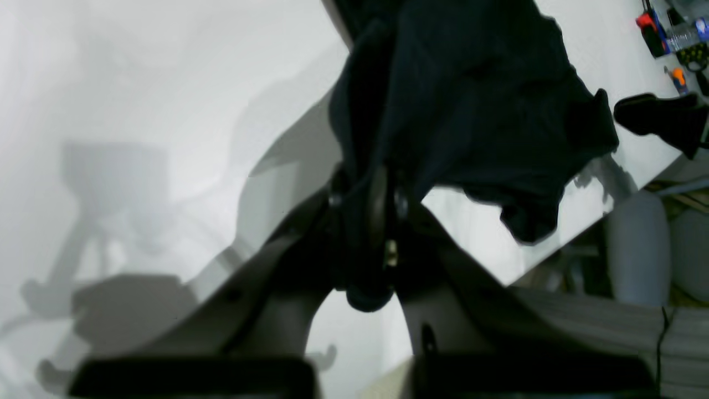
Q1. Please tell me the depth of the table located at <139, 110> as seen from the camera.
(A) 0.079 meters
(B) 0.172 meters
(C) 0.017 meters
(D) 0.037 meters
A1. B

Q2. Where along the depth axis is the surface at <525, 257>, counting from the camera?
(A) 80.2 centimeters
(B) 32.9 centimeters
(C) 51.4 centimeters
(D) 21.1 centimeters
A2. B

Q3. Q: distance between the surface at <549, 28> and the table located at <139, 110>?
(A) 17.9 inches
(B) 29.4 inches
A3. A

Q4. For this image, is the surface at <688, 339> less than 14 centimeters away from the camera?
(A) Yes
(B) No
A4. B

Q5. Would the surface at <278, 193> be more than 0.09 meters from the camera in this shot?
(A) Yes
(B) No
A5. A

